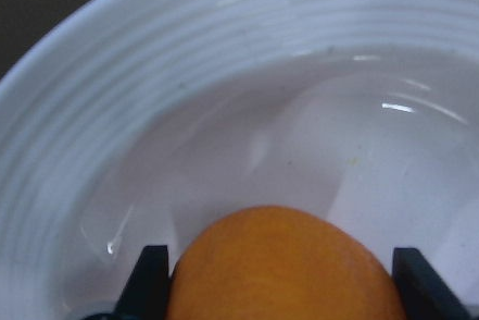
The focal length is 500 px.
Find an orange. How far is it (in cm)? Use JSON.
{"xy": [272, 282], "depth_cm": 11.9}
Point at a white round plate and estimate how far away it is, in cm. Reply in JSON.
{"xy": [364, 69], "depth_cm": 13.2}
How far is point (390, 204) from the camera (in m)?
0.163
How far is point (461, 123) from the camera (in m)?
0.146
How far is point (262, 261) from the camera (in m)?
0.124
